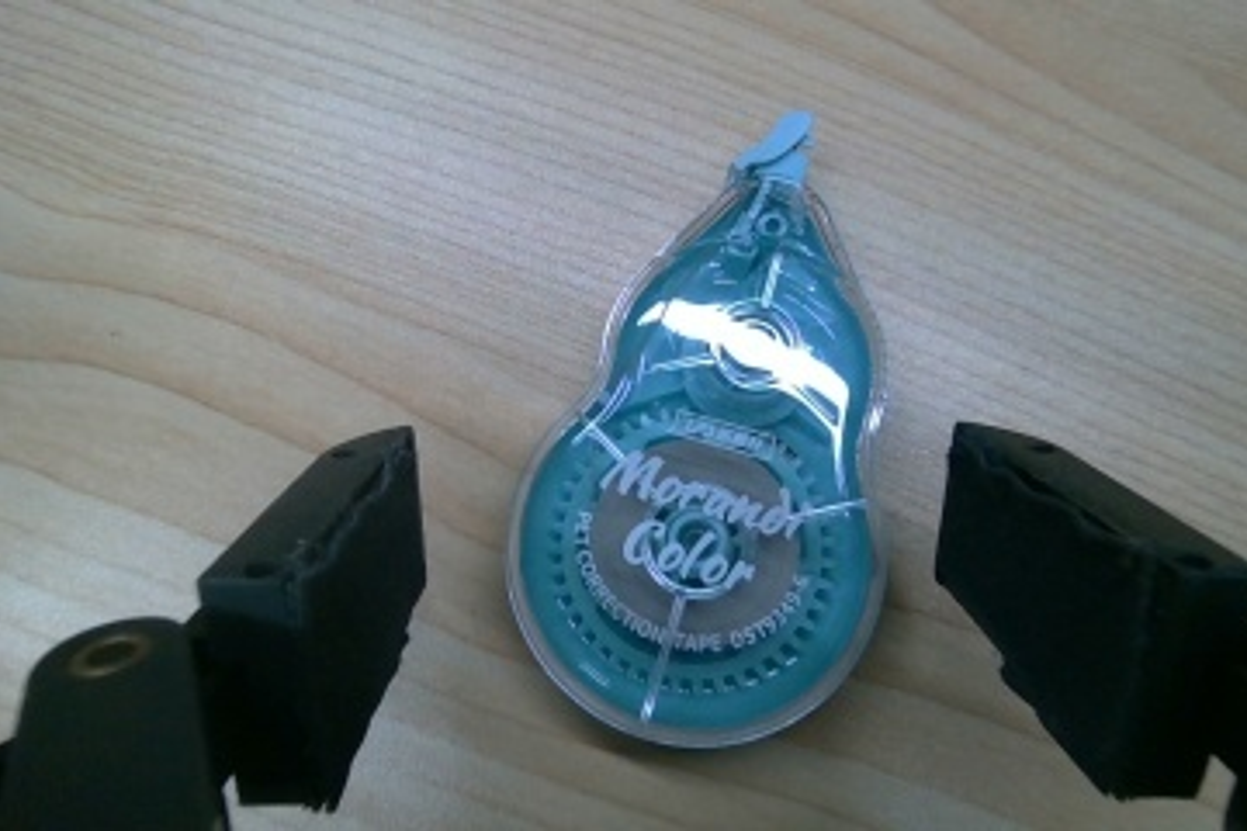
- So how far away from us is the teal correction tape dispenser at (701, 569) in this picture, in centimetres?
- 10.0 centimetres
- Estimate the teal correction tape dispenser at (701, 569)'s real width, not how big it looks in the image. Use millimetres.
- 45 millimetres
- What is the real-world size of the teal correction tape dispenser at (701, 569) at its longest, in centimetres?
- 7.5 centimetres
